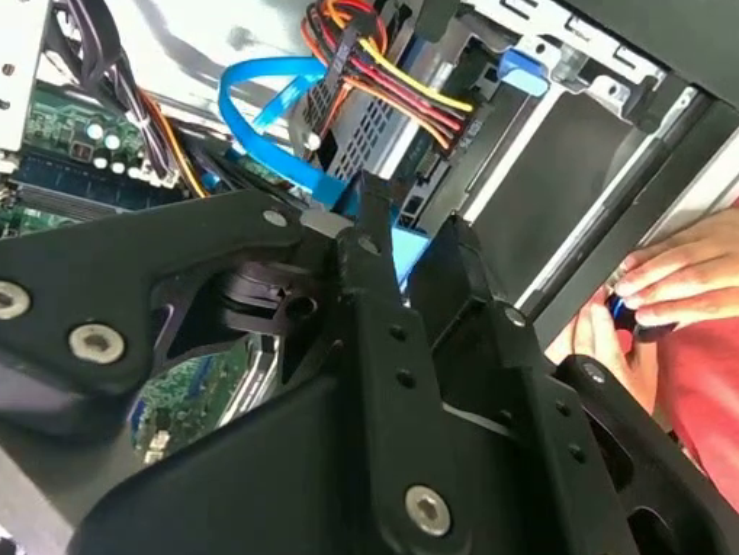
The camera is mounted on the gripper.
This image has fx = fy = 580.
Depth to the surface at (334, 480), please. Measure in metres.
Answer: 0.073 metres
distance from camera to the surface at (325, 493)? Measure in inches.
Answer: 2.8 inches
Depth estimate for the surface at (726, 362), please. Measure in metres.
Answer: 0.663 metres
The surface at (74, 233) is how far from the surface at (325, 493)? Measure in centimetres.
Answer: 5.2 centimetres
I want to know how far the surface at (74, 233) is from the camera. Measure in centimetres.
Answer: 8.4 centimetres
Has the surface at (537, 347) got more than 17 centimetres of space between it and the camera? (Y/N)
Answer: N
